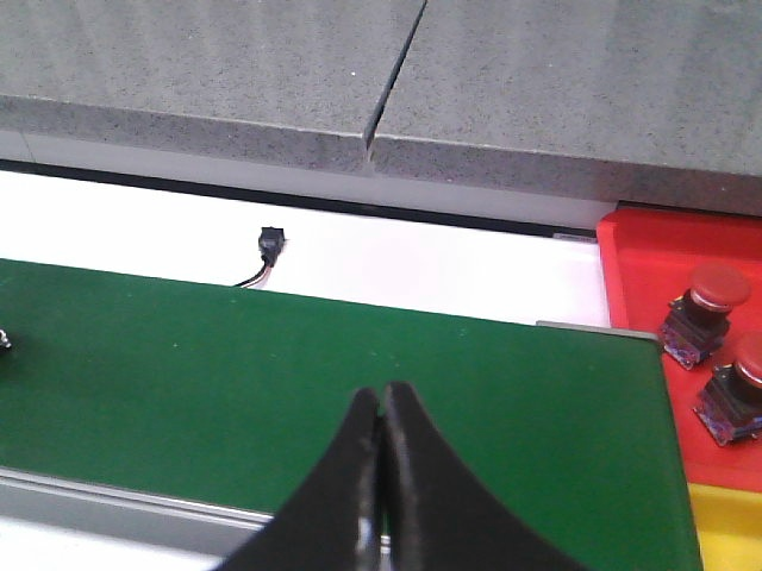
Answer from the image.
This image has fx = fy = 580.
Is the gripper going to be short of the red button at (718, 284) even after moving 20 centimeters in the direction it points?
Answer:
Yep.
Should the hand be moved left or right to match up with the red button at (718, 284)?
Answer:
Right.
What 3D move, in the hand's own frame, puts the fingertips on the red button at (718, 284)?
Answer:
22.2 centimeters to the right, then 7.6 centimeters down, then 27.0 centimeters forward.
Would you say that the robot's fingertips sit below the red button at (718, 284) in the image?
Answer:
Yep.
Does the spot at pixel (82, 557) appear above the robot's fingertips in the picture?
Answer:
Nope.
